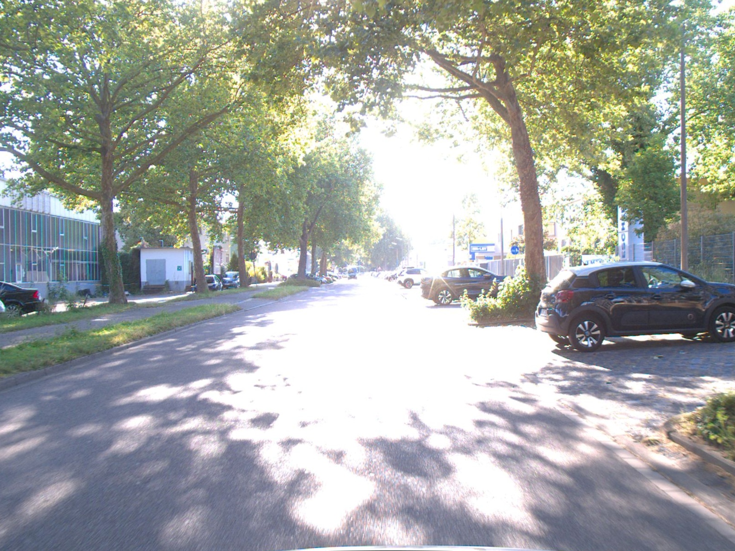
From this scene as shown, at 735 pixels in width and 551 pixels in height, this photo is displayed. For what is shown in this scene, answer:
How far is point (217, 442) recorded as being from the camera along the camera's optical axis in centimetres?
640

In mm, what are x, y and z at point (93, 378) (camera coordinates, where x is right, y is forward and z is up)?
(-3978, 10900, -1427)

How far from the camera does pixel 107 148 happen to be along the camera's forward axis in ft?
96.6

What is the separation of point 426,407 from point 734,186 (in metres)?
49.9

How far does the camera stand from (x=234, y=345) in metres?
15.3

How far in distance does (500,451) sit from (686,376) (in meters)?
4.47

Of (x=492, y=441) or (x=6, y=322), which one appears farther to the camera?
(x=6, y=322)

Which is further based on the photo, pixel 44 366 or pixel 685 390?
pixel 44 366

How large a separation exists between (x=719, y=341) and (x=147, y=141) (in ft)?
101

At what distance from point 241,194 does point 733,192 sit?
3440 cm

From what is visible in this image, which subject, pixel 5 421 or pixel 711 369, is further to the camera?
pixel 711 369

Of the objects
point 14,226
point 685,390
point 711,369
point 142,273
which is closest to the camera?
point 685,390

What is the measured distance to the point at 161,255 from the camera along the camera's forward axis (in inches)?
2676

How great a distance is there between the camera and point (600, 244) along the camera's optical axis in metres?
51.2

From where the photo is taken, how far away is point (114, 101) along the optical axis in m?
29.6

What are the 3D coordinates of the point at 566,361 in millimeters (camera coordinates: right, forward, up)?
(3131, 11621, -1296)

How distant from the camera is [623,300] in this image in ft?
43.3

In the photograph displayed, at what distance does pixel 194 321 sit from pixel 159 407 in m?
14.6

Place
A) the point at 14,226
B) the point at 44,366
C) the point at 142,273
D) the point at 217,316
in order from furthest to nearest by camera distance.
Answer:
the point at 142,273, the point at 14,226, the point at 217,316, the point at 44,366

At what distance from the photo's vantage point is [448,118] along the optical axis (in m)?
25.0

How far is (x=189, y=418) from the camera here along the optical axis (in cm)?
749

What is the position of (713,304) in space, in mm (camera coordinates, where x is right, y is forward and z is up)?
(6165, 13048, -493)

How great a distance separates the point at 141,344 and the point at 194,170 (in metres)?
25.0
